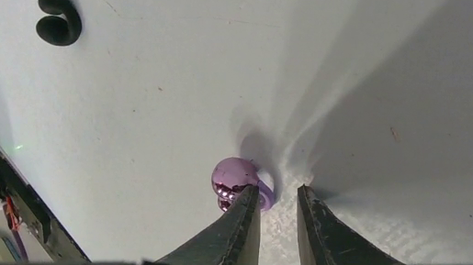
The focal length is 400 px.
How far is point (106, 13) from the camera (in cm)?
18.1
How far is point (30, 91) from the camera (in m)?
0.29
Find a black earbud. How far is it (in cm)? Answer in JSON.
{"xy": [59, 30], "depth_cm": 19.8}
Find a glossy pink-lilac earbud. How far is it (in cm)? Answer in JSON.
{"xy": [235, 173], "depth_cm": 15.7}
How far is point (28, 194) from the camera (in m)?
0.42
